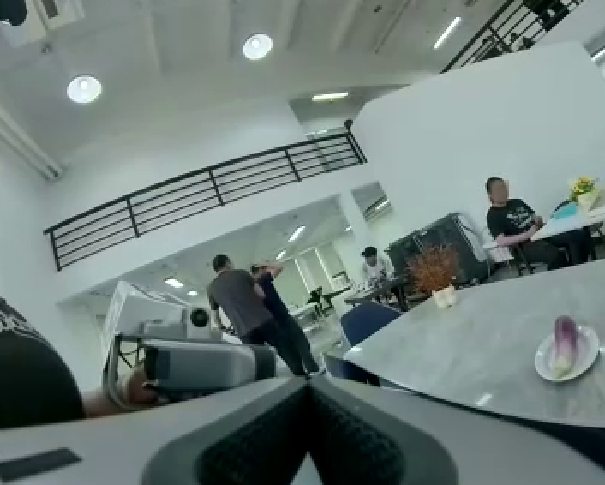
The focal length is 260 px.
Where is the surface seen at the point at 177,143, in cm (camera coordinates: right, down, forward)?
(-244.2, -195.6, 466.5)

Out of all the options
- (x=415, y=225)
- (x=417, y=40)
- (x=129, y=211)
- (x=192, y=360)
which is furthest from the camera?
(x=417, y=40)

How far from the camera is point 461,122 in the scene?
126.55 inches

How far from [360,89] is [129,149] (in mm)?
5660

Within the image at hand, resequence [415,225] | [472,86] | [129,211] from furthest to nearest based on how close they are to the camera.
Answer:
[415,225] → [129,211] → [472,86]

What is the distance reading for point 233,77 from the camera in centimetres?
529.4

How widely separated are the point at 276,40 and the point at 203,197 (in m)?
4.235

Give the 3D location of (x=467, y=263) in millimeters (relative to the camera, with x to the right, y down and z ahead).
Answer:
(2371, 278, 3335)

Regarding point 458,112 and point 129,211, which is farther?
point 129,211

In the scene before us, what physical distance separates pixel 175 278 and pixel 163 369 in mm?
5908

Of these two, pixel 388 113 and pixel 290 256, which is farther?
pixel 290 256

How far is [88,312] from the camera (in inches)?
163.65

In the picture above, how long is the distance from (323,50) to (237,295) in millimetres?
6876

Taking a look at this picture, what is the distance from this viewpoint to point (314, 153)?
5419 mm

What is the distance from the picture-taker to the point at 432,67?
7020mm

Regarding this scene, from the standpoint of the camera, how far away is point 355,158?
568.8cm

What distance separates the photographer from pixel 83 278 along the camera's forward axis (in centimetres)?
367.7

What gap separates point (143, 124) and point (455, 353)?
6028 mm

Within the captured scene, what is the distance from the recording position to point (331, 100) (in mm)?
6129

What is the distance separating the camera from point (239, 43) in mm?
5001

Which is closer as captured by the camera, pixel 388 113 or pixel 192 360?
pixel 192 360

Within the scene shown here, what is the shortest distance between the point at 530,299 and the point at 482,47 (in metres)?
5.632

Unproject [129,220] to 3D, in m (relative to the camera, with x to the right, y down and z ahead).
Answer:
(-3.095, -0.424, 4.172)
